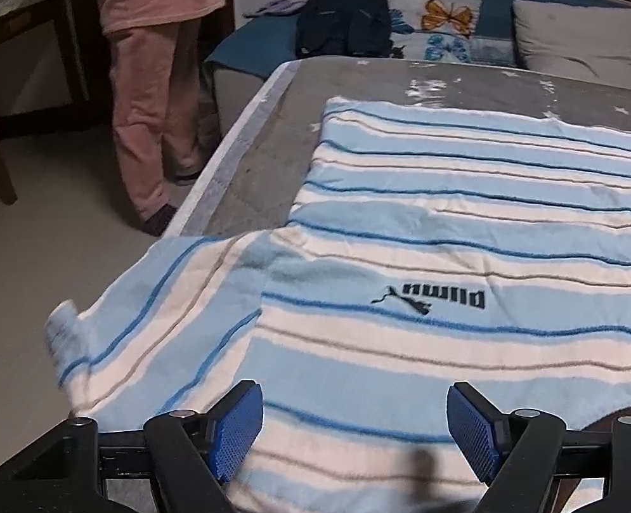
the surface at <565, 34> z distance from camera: 1.545 m.
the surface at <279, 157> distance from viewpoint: 0.378 m.
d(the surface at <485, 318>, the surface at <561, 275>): 0.064 m.
